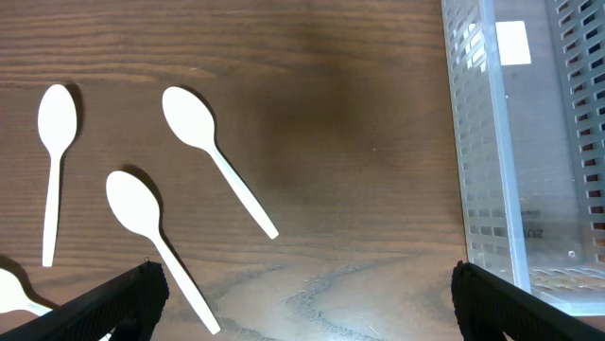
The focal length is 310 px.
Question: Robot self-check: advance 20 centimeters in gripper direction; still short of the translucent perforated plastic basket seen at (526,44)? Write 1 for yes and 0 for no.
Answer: 1

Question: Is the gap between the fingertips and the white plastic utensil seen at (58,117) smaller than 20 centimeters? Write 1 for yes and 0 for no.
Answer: 0

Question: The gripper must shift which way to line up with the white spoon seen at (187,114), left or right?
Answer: left

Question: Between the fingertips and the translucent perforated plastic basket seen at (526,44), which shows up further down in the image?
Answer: the fingertips

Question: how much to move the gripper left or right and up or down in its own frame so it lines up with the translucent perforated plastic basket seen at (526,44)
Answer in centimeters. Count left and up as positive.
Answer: -21.5, 5.3

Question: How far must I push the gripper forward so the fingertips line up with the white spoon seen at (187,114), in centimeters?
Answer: 21.6

